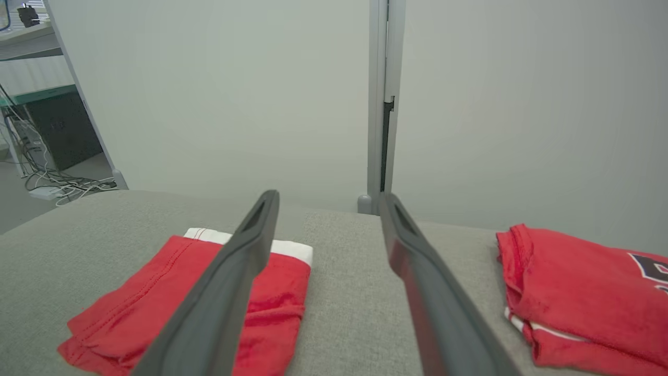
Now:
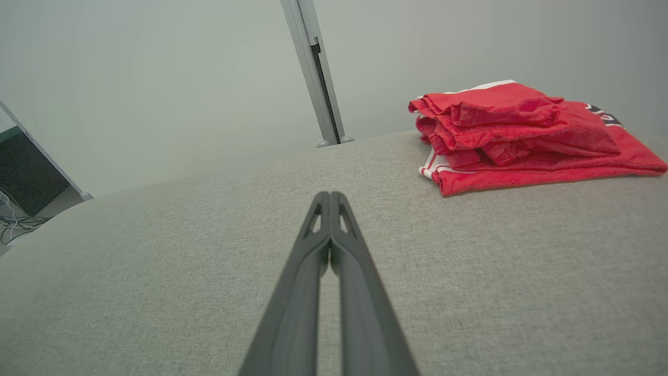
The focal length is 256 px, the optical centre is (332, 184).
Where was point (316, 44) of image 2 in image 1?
[391, 102]
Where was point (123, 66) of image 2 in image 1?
[195, 70]
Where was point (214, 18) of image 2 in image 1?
[298, 51]
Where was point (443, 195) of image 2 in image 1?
[536, 364]
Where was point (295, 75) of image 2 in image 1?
[359, 125]
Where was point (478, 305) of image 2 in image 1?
out of view
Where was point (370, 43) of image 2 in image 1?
[446, 116]
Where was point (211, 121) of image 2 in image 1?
[261, 144]
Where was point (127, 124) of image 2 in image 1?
[180, 122]
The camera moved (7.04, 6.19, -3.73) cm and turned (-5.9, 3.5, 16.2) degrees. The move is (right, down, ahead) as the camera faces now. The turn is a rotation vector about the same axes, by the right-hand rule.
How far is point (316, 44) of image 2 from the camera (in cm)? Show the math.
In image 1: (391, 102)
Lens distortion: small
With the camera's turn undone = (391, 102) rotated by (5.9, -3.5, -16.2) degrees = (347, 61)
Shift in x = 347 - 316 = 31 px
Pixels from centre = 347 - 332 = 15 px
Depth = (focal length · move right - pixels from centre · move ahead) / shift = (256 · 7.04 - 15 · (-3.73)) / 31 = (1802.24 - (-55.95)) / 31 = 1858.19 / 31 = 59.9 cm
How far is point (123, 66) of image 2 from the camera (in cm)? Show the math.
In image 1: (195, 70)
Lens distortion: too large to triangulate
Depth ≈ 66.2 cm
